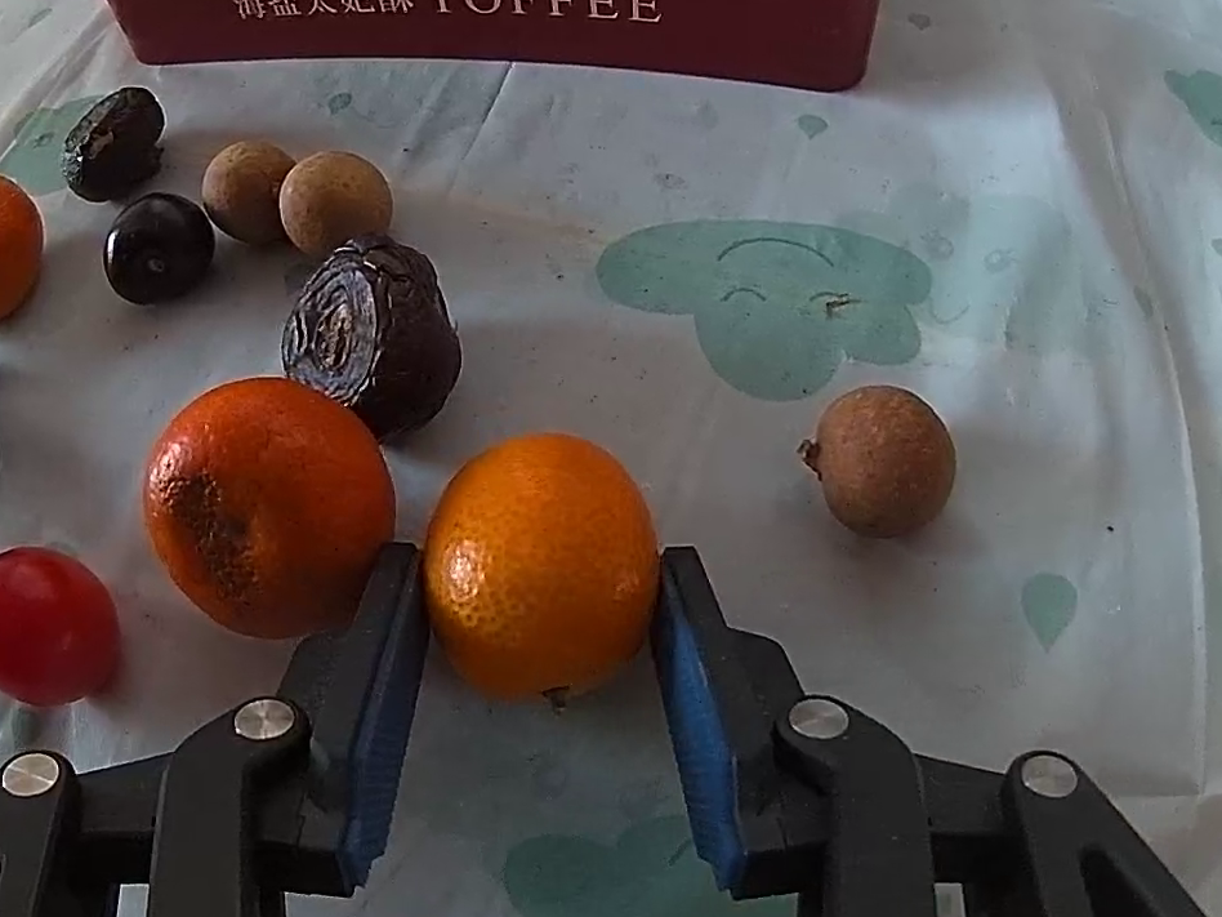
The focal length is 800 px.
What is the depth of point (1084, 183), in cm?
16.2
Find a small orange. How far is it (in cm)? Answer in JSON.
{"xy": [538, 564], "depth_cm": 10.0}
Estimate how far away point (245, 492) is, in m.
0.107
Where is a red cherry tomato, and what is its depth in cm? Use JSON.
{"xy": [36, 610], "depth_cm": 11.1}
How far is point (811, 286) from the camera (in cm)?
15.7
